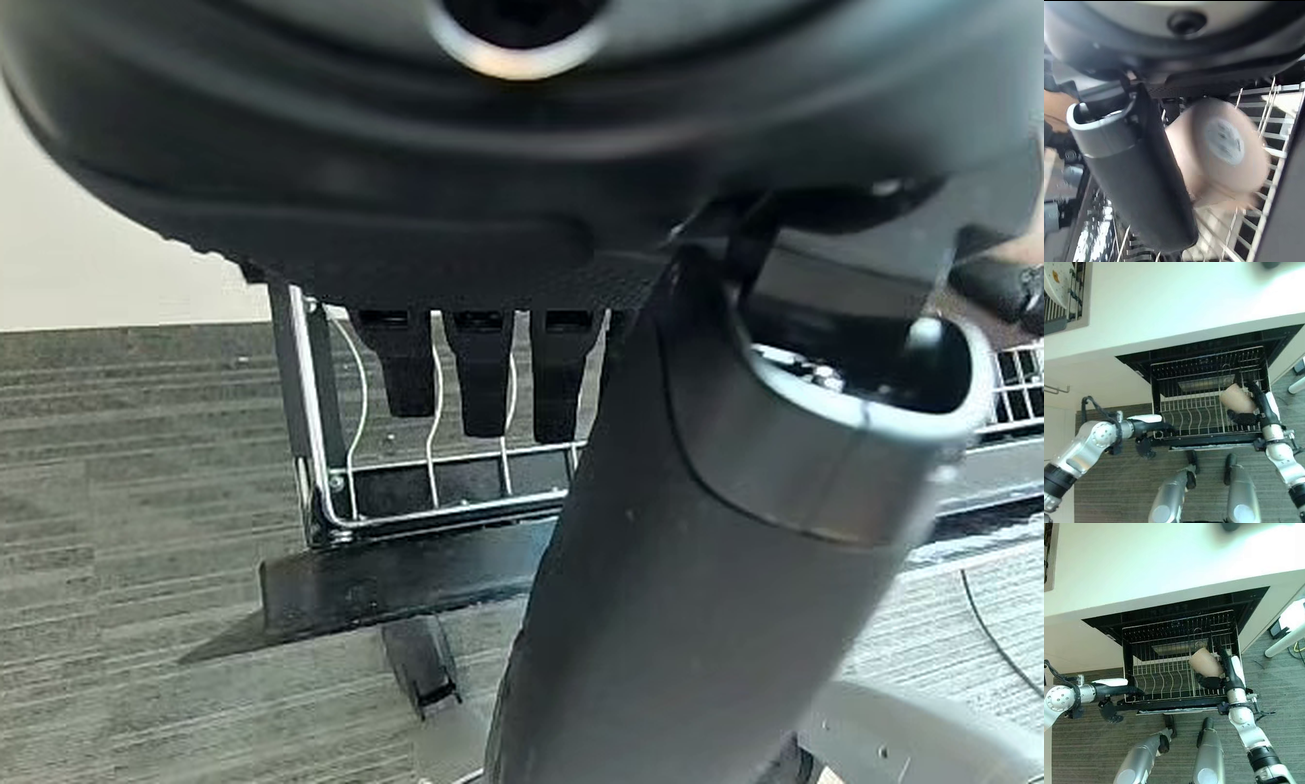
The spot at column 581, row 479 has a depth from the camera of 2.9 inches.
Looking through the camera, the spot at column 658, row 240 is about 2.4 inches away.
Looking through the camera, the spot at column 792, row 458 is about 2.1 inches away.
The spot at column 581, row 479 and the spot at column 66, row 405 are 30.6 inches apart.
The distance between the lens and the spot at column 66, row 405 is 25.9 inches.
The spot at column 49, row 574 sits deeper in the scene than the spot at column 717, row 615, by 22.0 inches.
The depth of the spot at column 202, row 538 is 26.2 inches.
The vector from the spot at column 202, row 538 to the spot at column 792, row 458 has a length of 29.3 inches.
